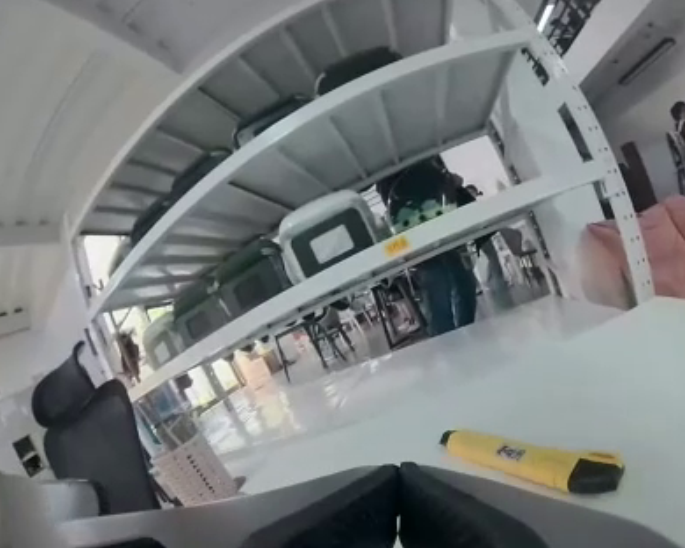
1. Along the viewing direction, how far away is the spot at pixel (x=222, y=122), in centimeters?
Approx. 114.5 cm.
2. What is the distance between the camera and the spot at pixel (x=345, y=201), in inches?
Approx. 33.6 in.
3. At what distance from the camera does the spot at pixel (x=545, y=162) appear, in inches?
Approx. 35.7 in.
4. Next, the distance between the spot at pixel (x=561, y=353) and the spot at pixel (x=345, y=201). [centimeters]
Approx. 72.3 cm.
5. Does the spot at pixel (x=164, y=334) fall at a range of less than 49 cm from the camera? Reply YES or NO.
NO.
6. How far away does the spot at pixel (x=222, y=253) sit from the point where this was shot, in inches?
Approx. 55.7 in.
